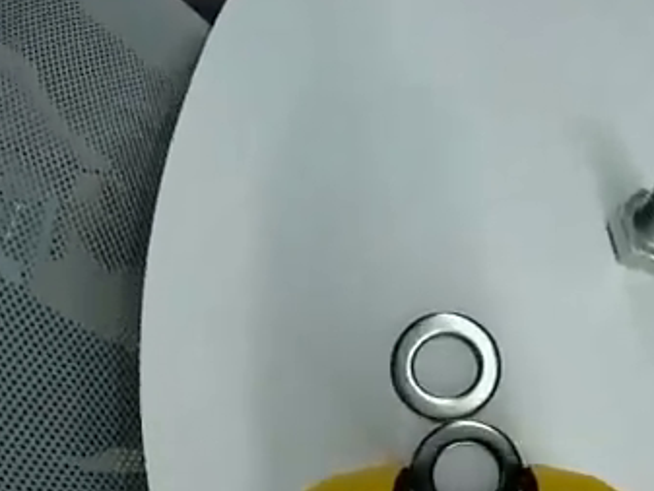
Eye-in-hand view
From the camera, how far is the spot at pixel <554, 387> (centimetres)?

11.3

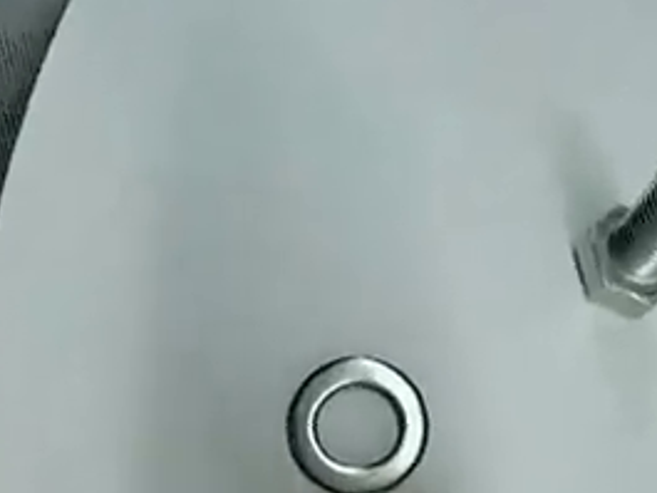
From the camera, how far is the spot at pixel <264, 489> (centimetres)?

12.4

